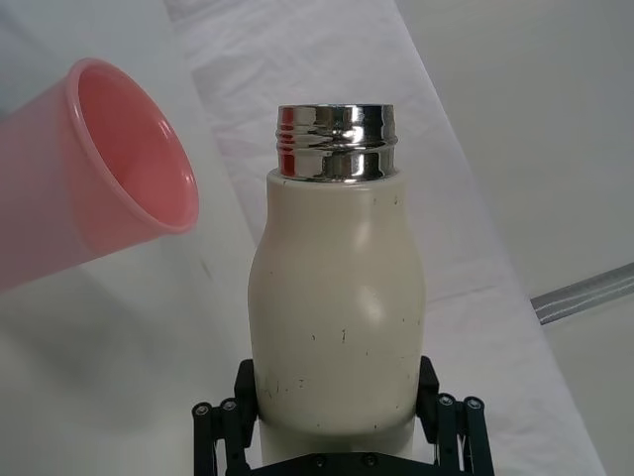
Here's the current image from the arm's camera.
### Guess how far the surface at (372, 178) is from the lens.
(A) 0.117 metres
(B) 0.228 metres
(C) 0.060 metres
(A)

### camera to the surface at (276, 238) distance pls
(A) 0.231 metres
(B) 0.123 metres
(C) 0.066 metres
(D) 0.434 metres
(B)

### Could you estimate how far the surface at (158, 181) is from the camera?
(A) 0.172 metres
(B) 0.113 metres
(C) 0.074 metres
(A)

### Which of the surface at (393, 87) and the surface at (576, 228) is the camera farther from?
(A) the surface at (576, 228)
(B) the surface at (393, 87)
(A)

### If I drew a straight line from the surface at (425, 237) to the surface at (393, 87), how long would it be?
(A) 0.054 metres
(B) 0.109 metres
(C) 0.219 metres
(C)

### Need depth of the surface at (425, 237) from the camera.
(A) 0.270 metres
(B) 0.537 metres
(B)

